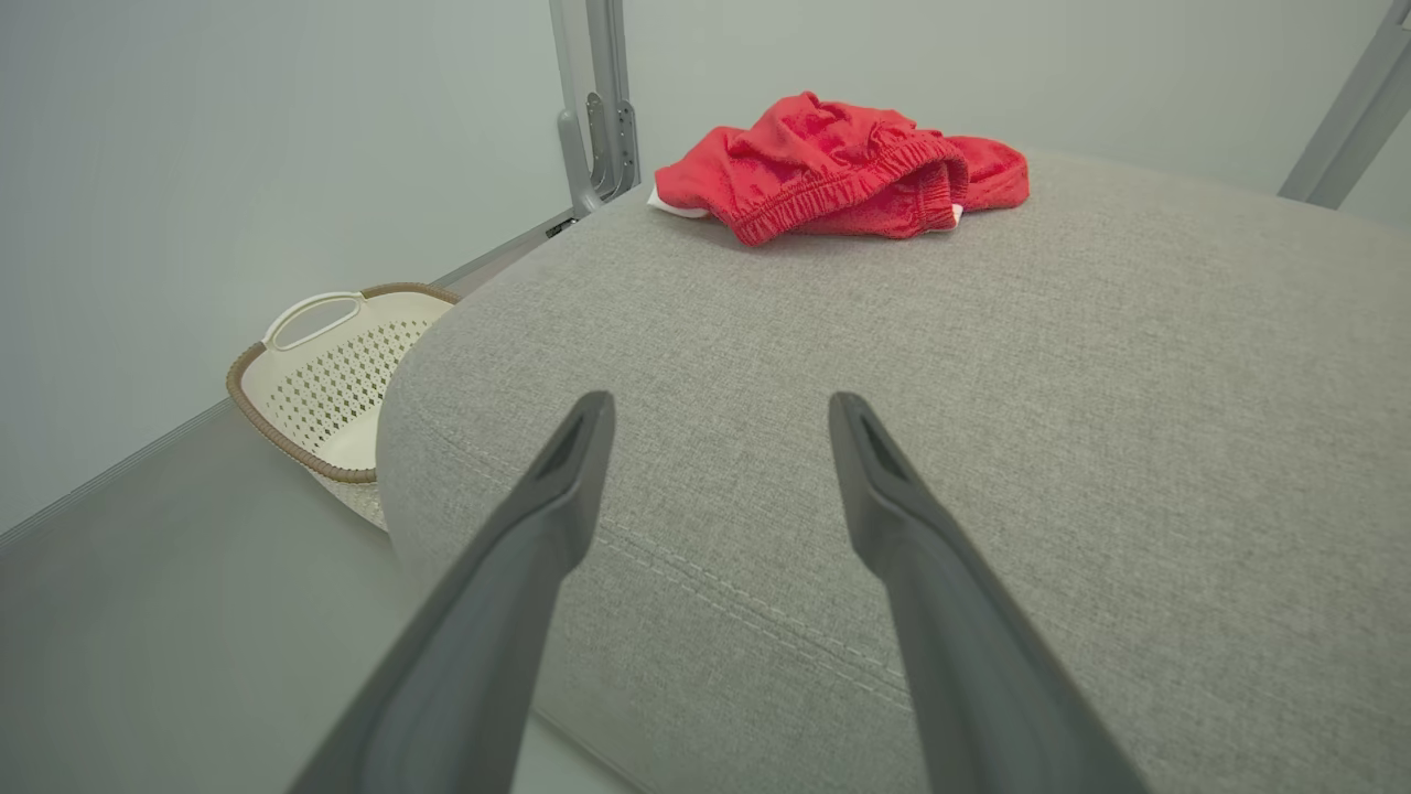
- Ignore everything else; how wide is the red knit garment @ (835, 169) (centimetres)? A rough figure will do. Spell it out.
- seven centimetres
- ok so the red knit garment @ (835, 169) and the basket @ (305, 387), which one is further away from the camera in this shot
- the basket
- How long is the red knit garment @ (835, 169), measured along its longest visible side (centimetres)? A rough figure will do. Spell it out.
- twenty-two centimetres
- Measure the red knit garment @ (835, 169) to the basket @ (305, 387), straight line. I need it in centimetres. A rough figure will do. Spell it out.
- fifty-seven centimetres
